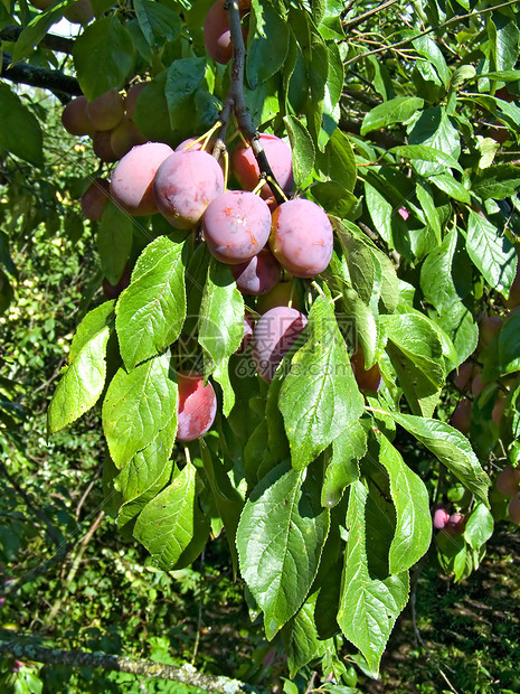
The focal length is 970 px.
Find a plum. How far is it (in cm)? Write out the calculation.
Pixel: (301, 237)
Edge pixels: (293, 199), (311, 277)
Size in the image = sqrt((311 - 293)^2 + (277 - 199)^2) = 80 px
Real size: about 4.2 cm
Depth = focal length * real size / size in the image = 970 * 4.2 / 80 = 50.9 cm
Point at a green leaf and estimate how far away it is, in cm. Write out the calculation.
Pixel: (367, 591)
Edge pixels: (353, 484), (376, 674)
Size in the image = sqrt((376 - 353)^2 + (674 - 484)^2) = 191 px
Real size: about 10.0 cm
Depth = focal length * real size / size in the image = 970 * 10.0 / 191 = 50.8 cm
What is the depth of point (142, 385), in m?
0.52
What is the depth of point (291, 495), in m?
0.51
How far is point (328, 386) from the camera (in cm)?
47.7
